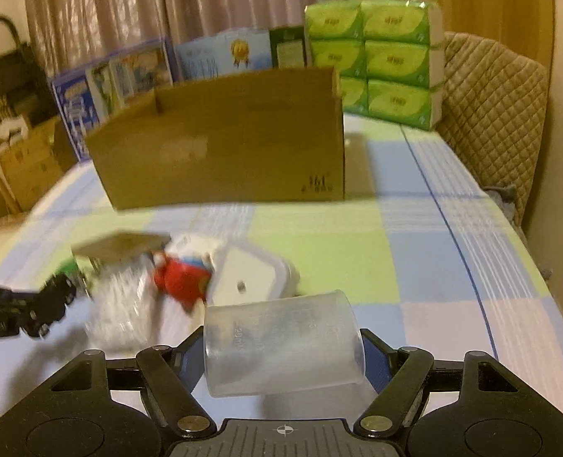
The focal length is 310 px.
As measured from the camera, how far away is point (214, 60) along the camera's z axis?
1.878 ft

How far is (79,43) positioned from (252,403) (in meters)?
2.019

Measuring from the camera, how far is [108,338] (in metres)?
0.217

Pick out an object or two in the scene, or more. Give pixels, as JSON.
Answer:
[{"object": "clear plastic cup", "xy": [282, 346]}]

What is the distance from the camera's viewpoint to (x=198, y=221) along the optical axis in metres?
0.370

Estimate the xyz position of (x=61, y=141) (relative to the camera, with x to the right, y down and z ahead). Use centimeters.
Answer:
(-90.3, -38.5, 101.4)

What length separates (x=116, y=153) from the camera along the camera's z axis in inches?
14.02

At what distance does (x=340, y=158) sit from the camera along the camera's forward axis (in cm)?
33.0

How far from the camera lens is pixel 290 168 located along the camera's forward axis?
345 millimetres

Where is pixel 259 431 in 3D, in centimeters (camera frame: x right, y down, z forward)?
(-0.4, 4.0, 5.2)

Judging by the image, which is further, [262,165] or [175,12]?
[175,12]

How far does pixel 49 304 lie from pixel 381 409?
260 millimetres

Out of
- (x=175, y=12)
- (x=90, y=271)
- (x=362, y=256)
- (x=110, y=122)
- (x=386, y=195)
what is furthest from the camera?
(x=175, y=12)

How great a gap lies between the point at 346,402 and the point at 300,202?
0.802 ft

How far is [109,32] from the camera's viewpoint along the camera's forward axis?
1.275m

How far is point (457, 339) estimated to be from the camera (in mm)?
200

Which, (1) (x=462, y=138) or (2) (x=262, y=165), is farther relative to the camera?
(1) (x=462, y=138)

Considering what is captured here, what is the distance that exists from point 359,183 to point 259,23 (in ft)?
4.232
